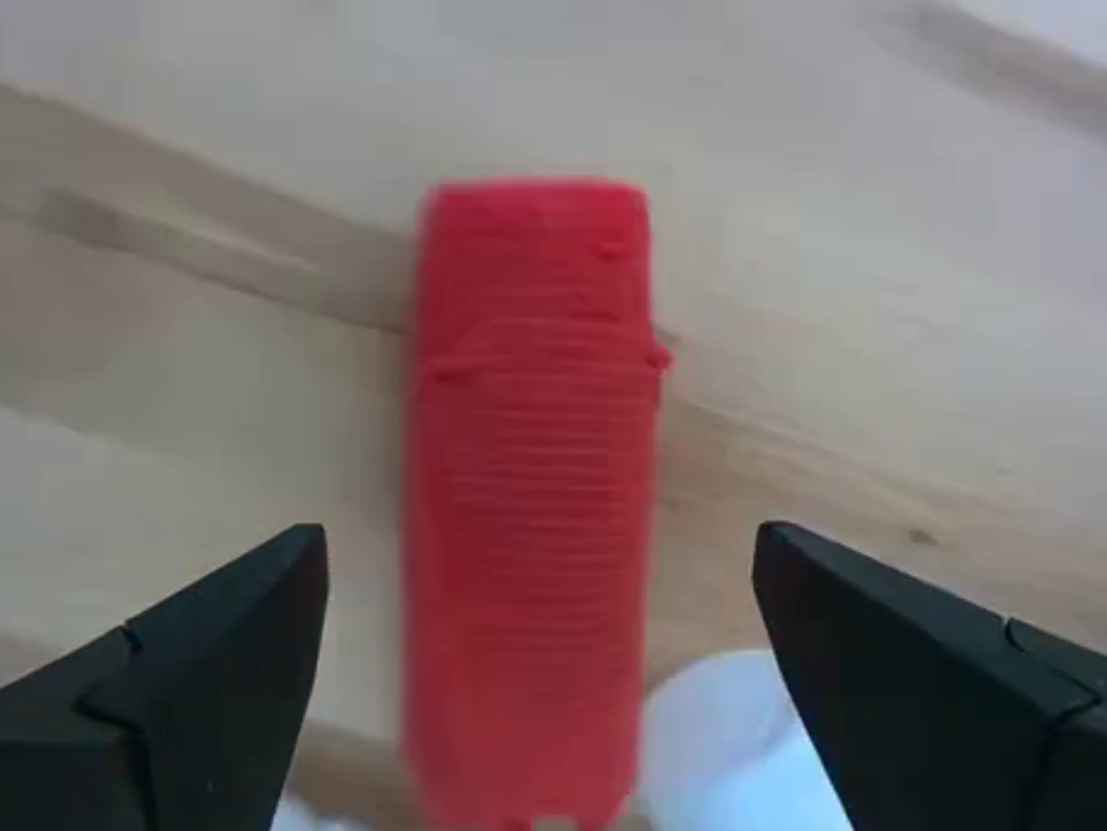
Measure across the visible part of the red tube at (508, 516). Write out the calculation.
Physical size ≈ 4.0 cm
Edges: (404, 508), (648, 528)
Size in pixels = √((648 − 404)² + (528 − 508)²) = 245 px
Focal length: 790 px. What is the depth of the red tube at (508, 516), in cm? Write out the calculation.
Distance from the camera = focal length × physical size ÷ size in pixels = 790 × 4.0 ÷ 245 = 12.9 cm
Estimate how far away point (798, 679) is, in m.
0.10
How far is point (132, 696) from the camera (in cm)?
6.1
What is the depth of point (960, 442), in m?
0.16
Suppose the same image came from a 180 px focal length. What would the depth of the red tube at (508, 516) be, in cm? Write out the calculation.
Distance from the camera = focal length × physical size ÷ size in pixels = 180 × 4.0 ÷ 245 = 2.9 cm
